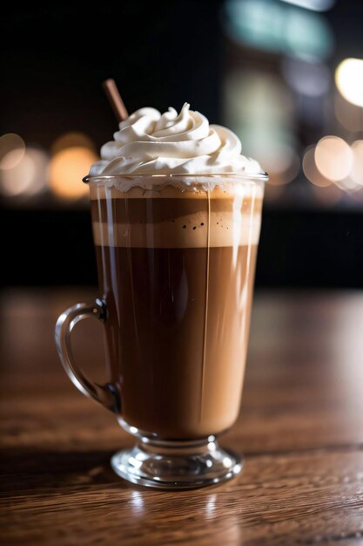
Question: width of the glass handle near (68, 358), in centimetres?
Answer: roughly 3.0cm

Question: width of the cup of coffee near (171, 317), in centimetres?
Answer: roughly 8.9cm

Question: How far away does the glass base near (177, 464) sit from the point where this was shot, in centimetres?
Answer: roughly 45.0cm

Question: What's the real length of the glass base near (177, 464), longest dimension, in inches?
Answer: roughly 2.4in

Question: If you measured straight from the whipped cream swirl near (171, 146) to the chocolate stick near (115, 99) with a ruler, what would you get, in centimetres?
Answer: roughly 8.2cm

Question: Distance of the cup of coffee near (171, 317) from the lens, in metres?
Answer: roughly 0.441m

